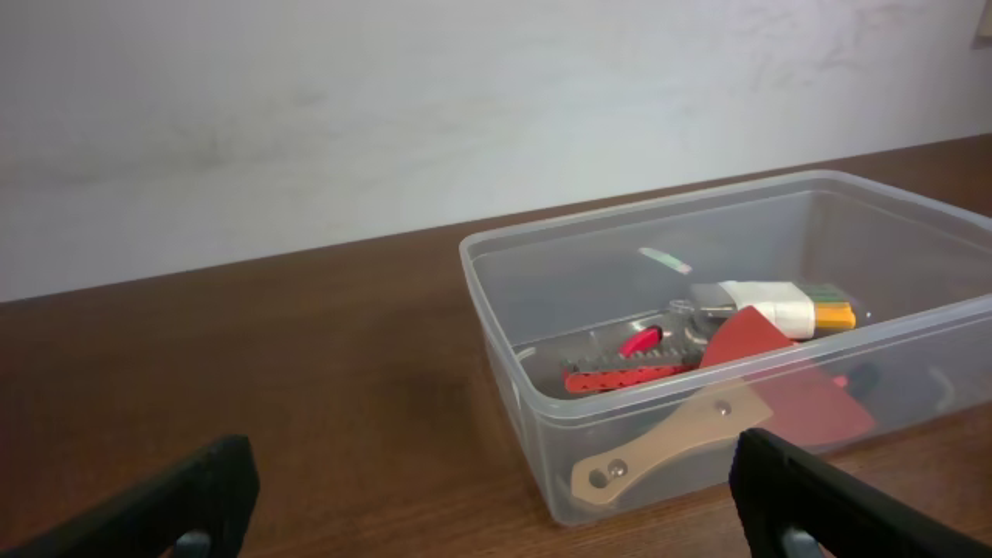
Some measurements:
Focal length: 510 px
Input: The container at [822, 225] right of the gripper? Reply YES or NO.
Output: YES
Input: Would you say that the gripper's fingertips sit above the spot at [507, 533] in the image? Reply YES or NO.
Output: YES.
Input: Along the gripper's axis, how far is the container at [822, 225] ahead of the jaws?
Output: About 12.6 in along the axis.
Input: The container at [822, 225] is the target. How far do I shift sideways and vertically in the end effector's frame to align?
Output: Move the gripper 10.5 in to the right and 2.7 in down.
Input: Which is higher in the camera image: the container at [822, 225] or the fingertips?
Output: The container at [822, 225] is higher in the camera image.
